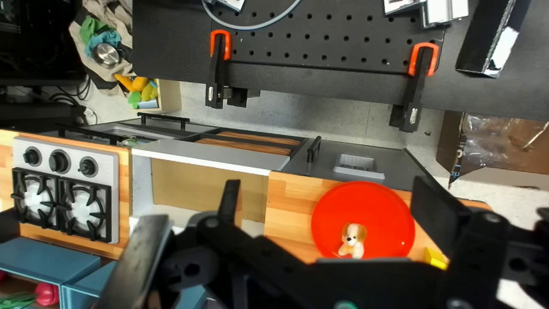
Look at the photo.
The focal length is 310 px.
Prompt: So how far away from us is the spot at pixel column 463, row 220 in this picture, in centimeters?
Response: 12

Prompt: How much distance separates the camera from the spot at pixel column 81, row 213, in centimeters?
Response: 80

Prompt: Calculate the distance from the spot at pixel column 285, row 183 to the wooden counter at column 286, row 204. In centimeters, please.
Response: 4

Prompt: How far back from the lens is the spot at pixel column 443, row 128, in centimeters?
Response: 106

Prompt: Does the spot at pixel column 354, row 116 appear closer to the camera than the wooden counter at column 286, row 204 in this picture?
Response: Nope

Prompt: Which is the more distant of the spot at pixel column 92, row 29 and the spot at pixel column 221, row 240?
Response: spot at pixel column 92, row 29

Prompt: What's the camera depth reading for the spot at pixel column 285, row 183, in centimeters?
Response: 62

